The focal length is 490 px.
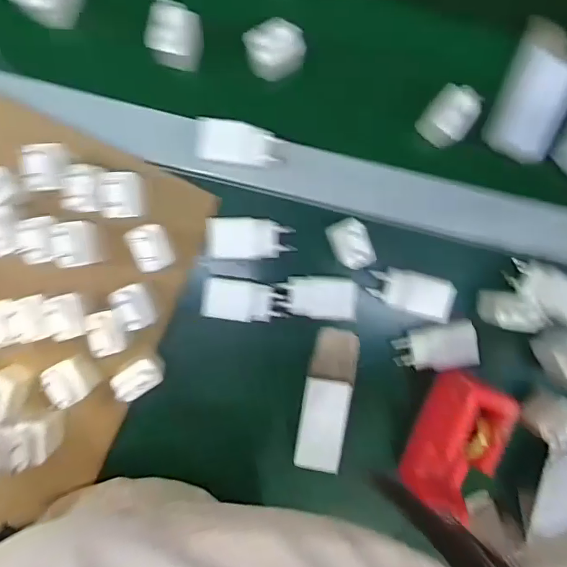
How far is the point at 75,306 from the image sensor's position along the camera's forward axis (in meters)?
0.438

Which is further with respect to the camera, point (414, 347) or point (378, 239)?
point (378, 239)

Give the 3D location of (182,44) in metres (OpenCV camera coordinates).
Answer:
(-0.093, -0.219, 0.450)

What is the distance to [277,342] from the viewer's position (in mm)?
497

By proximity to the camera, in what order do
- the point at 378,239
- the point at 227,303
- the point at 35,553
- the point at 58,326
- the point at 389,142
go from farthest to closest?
the point at 389,142 → the point at 378,239 → the point at 227,303 → the point at 58,326 → the point at 35,553

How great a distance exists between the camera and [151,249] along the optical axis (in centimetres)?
43.4

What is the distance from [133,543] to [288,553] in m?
0.081

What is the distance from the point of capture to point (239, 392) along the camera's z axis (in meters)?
0.501

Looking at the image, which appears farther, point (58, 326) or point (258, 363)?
point (258, 363)

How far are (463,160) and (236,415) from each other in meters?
0.396

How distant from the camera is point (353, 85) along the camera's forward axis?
0.690m

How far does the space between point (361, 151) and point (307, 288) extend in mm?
316

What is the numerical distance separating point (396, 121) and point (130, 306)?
0.439m

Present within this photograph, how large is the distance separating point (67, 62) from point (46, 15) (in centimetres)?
8.7

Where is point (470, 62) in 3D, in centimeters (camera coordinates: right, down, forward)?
(21.2, -25.0, 55.6)

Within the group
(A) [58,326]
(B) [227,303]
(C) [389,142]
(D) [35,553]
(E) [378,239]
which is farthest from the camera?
(C) [389,142]

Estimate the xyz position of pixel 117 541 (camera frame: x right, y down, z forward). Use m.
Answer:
(-0.085, 0.133, 0.252)

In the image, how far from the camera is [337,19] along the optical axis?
0.676 m

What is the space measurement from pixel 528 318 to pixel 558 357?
0.078 meters

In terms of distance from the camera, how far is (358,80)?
683mm

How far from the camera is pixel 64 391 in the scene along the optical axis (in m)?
0.434

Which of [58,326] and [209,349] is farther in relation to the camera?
[209,349]

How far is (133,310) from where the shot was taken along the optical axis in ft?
1.433
